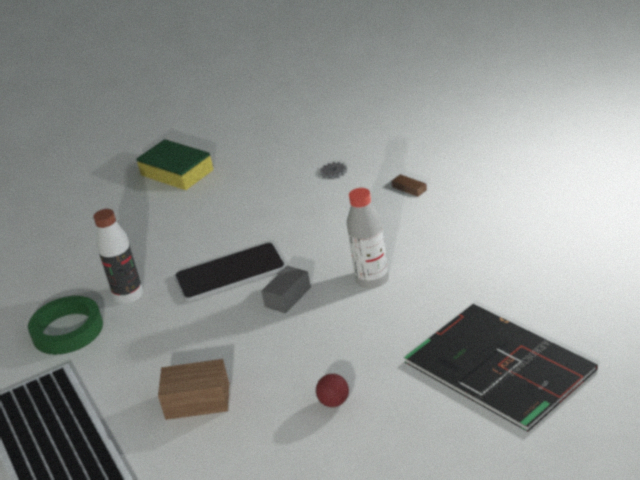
What's the camera's distance to the book @ x=501, y=366? (in feet)
=> 5
Would you say the block @ x=286, y=289 sits under 2.2 feet away from the camera? Write 1 for yes and 0 for no.
=> 0
Check if the phone @ x=229, y=272 is closer to camera than the surface at x=202, y=378. Write 1 for yes and 0 for no.
=> 0
I'd like the distance from the camera to the bottle @ x=366, y=240. (in feet)
=> 5
